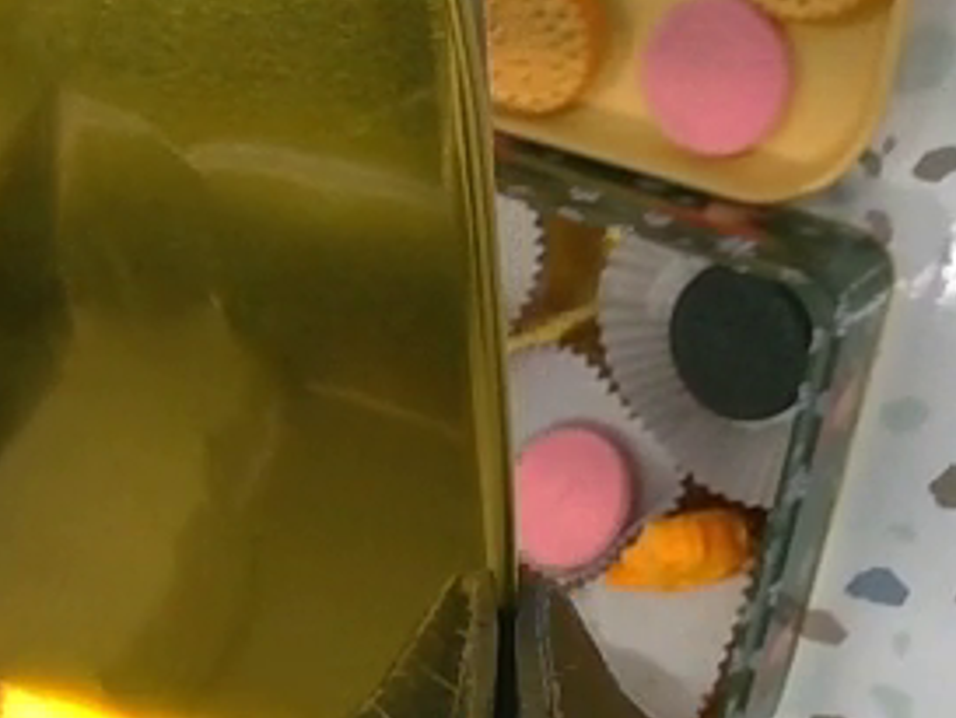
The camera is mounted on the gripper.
Q1. If the arm reached for the image centre instead of the pink cookie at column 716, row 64, which way would it be off from the pink cookie, right or left?
A1. left

Q2. After the wrist spins the camera 180 degrees about its viewing axis, where does the pink cookie appear, right or left?
A2. left

